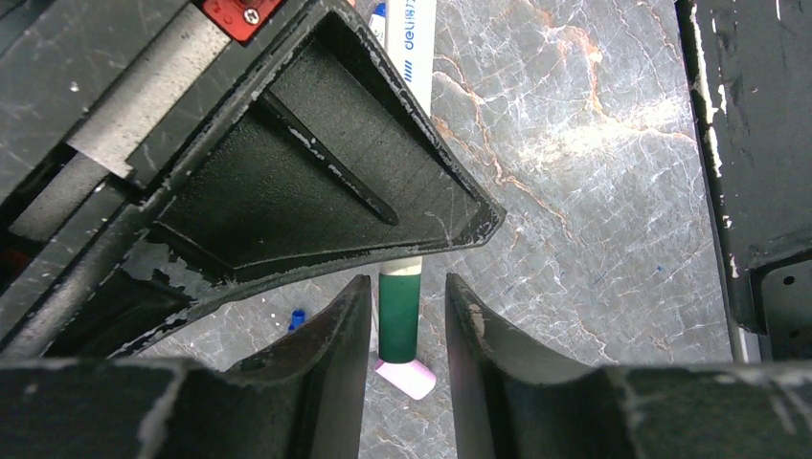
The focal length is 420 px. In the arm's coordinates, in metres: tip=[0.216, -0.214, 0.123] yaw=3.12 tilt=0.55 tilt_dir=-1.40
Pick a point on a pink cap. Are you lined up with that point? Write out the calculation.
Pink cap: at (413, 378)
Spot straight below the gripper: (429, 198)
Error right in the picture ≈ -0.008 m
Error up in the picture ≈ -0.122 m
Picture right, in the arm's axes = (cos(yaw), sin(yaw)) = (cos(3.12), sin(3.12)) = (-1.000, 0.022)
Picture up, in the arm's axes = (-sin(yaw), cos(yaw)) = (-0.022, -1.000)
Move = error right × picture right + error up × picture up = -0.008 × (-1.000, 0.022) + (-0.122) × (-0.022, -1.000) = (0.011, 0.122) m
New position = tip + move = (0.216, -0.214) + (0.011, 0.122) = (0.227, -0.092) m
Length of the move = √(0.011² + 0.122²) = 0.122 m
Lined up (within 0.02 m)? 0.122 ≥ 0.02, so no
